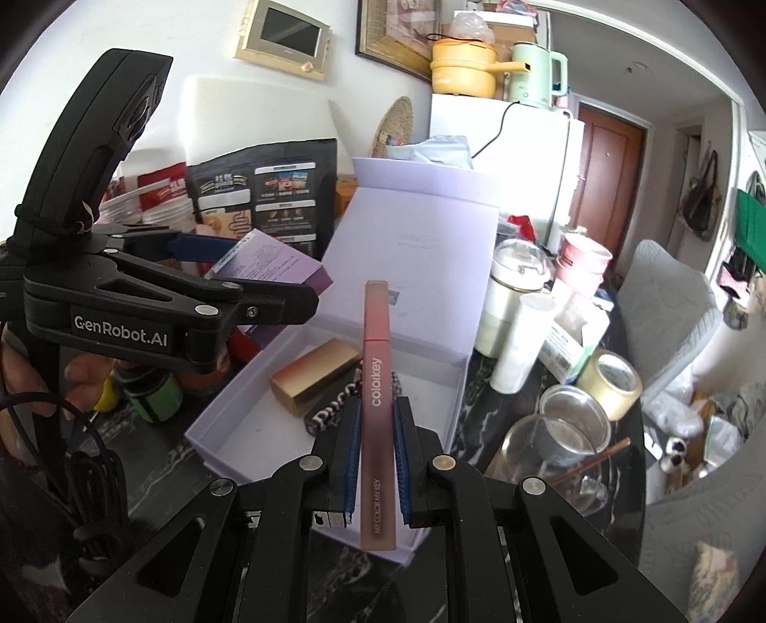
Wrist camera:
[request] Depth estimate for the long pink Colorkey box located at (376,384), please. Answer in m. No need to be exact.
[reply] 0.12 m
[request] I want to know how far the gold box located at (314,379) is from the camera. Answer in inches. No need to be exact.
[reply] 12 in
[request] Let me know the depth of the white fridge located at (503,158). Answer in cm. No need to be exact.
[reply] 75 cm
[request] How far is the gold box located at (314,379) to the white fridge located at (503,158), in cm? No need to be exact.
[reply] 86 cm
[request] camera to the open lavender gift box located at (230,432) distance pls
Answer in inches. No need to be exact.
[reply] 11 in
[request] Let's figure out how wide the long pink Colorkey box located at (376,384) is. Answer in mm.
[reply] 12 mm
